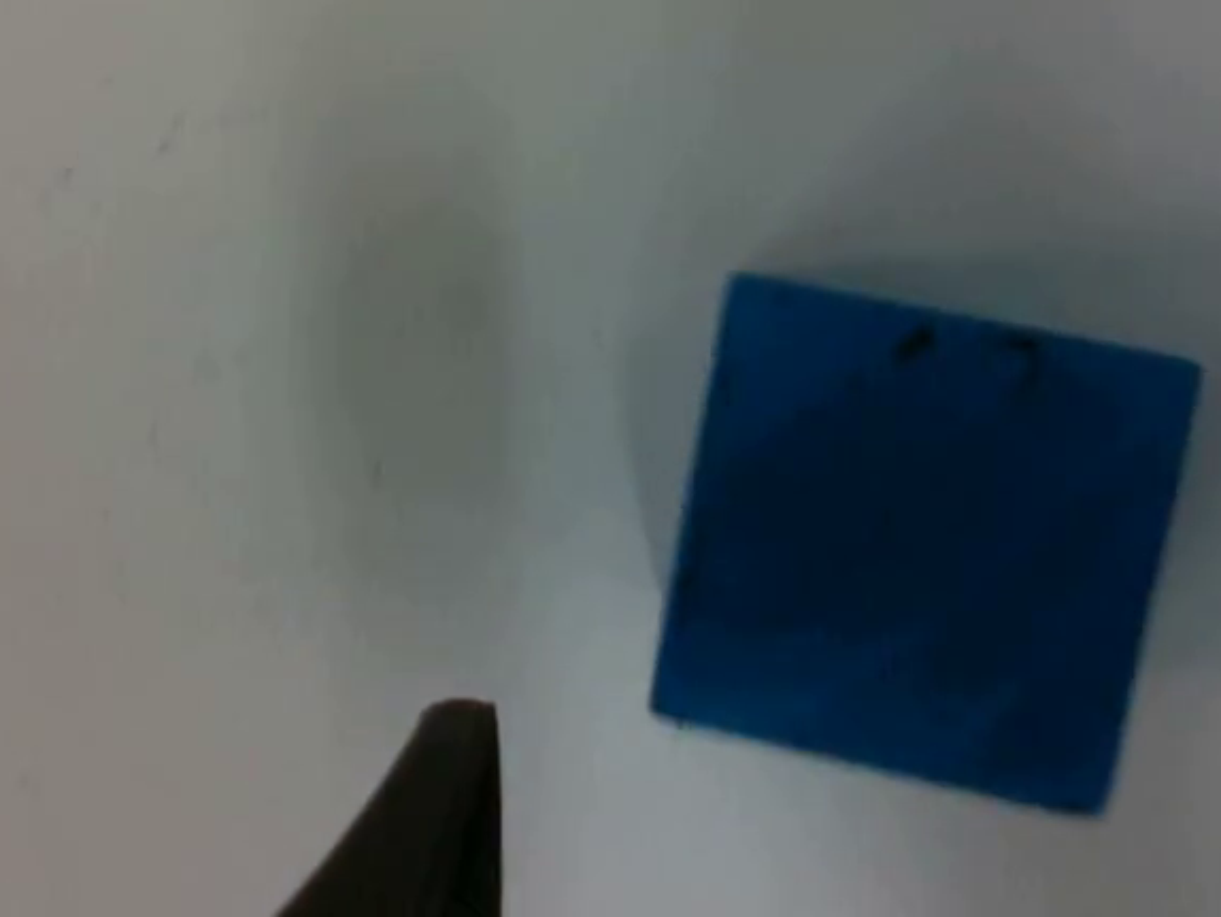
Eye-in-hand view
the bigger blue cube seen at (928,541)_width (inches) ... 2
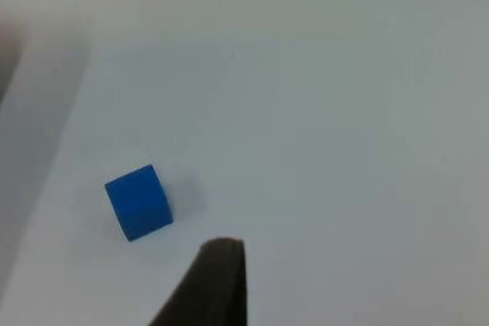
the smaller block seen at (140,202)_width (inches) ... 1
